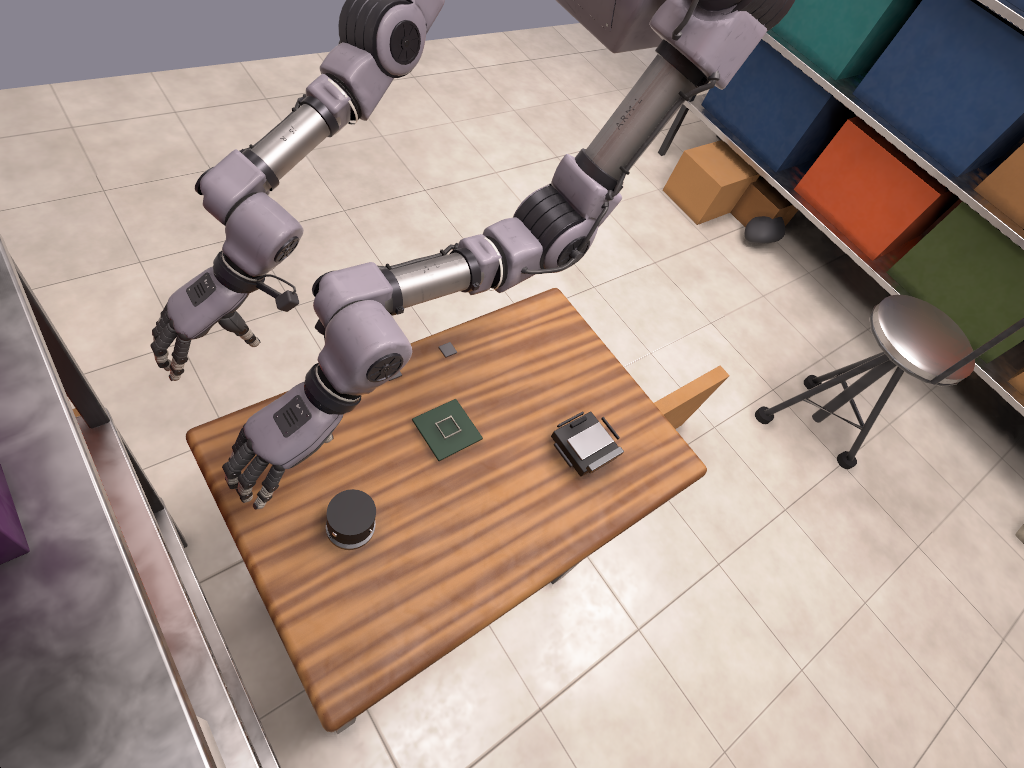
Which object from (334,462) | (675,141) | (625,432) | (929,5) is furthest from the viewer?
(675,141)

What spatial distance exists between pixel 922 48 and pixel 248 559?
2.85 meters

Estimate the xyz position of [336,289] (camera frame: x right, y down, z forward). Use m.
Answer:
(-0.190, -0.102, 0.653)

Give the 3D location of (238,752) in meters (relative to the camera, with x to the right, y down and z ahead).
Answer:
(-0.410, 0.552, 0.903)

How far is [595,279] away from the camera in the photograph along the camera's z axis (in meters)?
2.72

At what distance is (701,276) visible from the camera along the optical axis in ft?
9.53

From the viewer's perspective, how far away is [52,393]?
2.183 ft

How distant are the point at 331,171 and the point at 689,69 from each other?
2.32 metres

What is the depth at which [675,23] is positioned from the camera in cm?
65.8

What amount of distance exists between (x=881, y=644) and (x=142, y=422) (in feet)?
8.38

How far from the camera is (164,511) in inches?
58.10

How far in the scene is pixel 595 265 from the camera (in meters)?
2.77

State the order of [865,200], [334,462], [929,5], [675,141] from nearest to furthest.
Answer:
1. [334,462]
2. [929,5]
3. [865,200]
4. [675,141]

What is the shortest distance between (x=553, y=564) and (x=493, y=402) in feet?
1.11

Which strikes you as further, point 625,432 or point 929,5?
point 929,5

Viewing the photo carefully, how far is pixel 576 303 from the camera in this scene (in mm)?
2608

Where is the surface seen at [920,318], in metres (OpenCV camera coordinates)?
(1.405, -0.225, 2.072)

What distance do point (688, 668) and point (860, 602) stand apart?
75.1cm

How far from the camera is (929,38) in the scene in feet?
7.43

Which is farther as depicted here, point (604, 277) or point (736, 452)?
point (604, 277)

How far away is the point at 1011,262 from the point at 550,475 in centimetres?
228.0

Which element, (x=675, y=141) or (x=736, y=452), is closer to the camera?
(x=736, y=452)

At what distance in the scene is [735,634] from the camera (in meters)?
1.97
